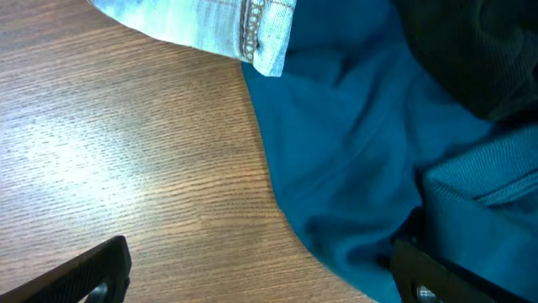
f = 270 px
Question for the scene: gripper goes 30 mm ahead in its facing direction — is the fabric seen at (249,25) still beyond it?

yes

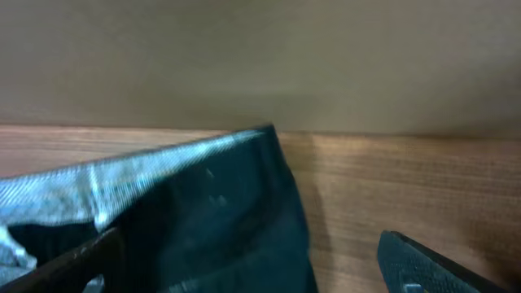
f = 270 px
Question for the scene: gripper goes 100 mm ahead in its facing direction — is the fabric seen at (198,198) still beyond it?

yes

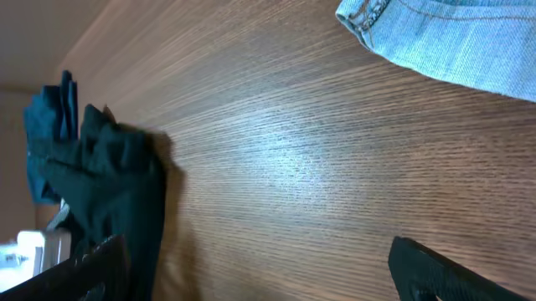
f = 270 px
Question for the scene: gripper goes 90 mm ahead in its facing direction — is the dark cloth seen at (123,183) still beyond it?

yes

